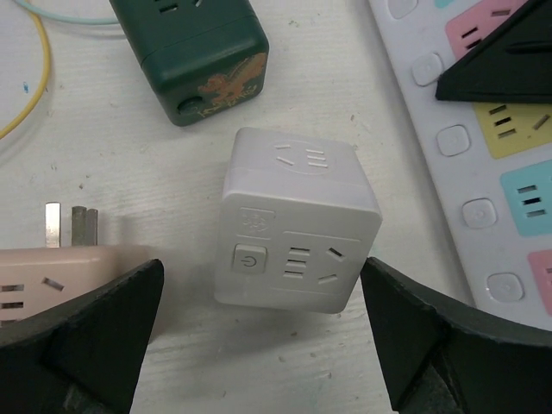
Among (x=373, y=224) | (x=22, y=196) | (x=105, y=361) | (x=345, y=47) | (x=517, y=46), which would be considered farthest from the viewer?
(x=345, y=47)

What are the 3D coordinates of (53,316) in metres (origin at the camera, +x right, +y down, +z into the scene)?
(-0.059, 0.028, 0.087)

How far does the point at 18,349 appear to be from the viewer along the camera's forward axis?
0.065 m

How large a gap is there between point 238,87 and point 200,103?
0.85 inches

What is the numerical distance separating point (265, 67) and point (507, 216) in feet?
0.477

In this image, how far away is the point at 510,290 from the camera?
0.177 m

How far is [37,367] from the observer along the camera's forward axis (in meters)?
0.070

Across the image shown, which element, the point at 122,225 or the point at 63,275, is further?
the point at 122,225

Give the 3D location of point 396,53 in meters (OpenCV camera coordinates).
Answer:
(0.066, -0.091, 0.193)

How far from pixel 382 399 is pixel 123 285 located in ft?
0.531

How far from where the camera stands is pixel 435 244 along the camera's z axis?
0.676 feet

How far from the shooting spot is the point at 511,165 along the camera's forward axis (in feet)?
0.541

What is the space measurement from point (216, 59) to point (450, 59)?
0.121 m

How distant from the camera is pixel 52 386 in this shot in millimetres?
74

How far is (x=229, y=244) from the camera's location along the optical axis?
0.125m

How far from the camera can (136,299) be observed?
11.9 cm

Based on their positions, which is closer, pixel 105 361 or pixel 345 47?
pixel 105 361

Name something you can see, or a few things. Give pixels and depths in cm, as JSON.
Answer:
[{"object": "pink adapter", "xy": [52, 276], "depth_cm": 12.5}, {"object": "dark green cube", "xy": [194, 52], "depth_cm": 14.1}, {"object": "white cube adapter", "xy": [297, 224], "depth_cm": 12.0}]
